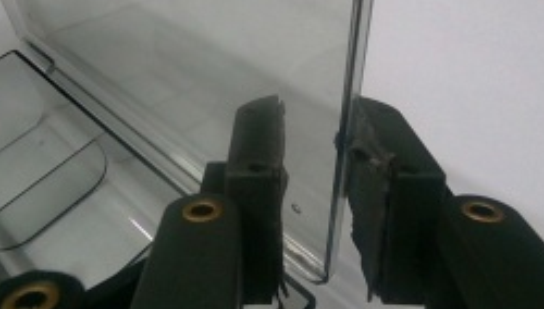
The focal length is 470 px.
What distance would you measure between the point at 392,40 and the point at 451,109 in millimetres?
58

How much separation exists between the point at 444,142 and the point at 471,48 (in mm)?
70

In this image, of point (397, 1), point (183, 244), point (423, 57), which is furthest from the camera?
point (397, 1)

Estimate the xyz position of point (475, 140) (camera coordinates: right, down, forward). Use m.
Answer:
(0.093, -0.007, 0.217)

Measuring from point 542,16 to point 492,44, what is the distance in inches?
1.64

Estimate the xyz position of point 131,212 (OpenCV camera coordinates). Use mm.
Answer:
(-61, 25, 207)

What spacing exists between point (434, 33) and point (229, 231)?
0.234 meters

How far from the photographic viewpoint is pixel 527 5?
0.894 feet

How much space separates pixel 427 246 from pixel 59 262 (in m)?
0.164

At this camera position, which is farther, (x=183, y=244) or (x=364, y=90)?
(x=364, y=90)

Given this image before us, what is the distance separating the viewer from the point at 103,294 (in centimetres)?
6.6

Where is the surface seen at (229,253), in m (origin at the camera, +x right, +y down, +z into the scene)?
(-0.006, 0.013, 0.063)

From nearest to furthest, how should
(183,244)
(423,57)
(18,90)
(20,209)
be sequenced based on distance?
(183,244), (20,209), (18,90), (423,57)

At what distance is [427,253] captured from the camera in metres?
0.080

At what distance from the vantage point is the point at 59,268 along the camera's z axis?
0.193 m

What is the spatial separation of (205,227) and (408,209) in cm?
3.3

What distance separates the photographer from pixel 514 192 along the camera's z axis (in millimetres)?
199

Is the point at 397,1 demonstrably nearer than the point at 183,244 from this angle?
No

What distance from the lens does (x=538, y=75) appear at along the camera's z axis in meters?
0.238

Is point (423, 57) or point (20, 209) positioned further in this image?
point (423, 57)

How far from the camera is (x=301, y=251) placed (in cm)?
14.3

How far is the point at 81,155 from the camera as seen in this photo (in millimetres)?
198

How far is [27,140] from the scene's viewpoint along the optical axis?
0.782 feet
